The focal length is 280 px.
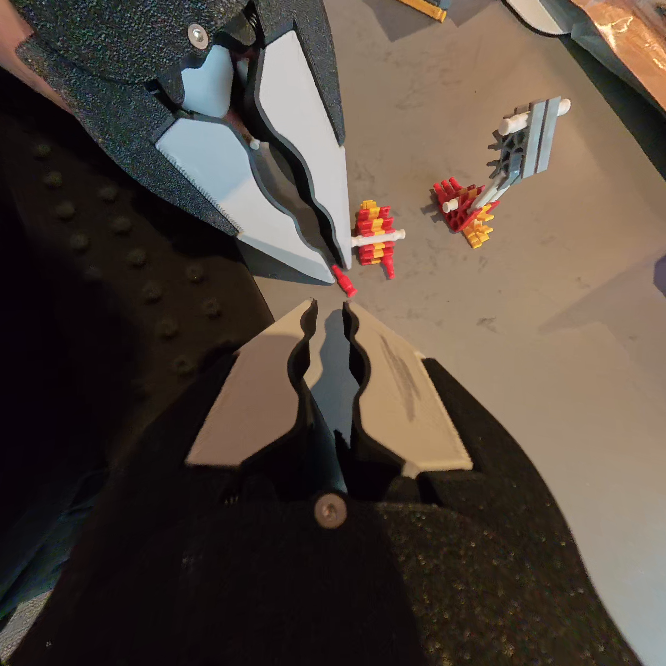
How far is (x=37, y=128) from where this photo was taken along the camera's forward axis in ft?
0.529

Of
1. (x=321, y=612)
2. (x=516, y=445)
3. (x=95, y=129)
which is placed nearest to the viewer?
(x=321, y=612)

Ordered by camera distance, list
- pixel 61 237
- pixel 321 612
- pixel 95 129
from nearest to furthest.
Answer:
pixel 321 612, pixel 95 129, pixel 61 237

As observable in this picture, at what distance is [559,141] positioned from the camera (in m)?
0.210

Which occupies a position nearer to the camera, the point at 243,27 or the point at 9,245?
the point at 243,27

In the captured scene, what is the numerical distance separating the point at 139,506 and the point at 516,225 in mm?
239

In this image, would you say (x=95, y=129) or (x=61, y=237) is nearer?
(x=95, y=129)

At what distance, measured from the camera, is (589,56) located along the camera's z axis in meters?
0.231

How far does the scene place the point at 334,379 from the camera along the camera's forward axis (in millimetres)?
162

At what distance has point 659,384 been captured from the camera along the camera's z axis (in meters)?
0.172

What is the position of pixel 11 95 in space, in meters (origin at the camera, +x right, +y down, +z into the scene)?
(-0.190, -0.140, 0.165)

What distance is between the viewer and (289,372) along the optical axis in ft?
0.292

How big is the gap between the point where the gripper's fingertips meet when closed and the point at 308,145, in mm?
74

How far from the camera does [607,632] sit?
0.136ft

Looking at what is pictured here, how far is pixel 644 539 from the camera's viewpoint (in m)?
0.152

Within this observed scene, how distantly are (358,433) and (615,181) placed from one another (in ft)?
0.905

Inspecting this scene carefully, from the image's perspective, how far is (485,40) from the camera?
0.228m

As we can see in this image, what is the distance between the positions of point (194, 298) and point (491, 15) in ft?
1.096

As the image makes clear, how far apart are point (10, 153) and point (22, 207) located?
0.036m

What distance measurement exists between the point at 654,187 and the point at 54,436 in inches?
17.12

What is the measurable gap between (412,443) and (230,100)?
6.04 inches

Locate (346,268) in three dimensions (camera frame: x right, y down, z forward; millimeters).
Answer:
(8, -39, 168)

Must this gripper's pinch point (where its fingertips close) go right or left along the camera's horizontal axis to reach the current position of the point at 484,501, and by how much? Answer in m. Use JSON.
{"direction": "right", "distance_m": 0.030}

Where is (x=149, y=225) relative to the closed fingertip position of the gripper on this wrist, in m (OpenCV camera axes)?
(-0.101, -0.044, 0.000)

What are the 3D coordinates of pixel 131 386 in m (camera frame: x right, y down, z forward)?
(-0.097, 0.026, 0.135)

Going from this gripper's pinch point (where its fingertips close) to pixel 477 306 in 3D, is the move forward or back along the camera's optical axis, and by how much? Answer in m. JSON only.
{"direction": "forward", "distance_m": 0.024}

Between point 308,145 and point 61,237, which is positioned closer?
point 308,145
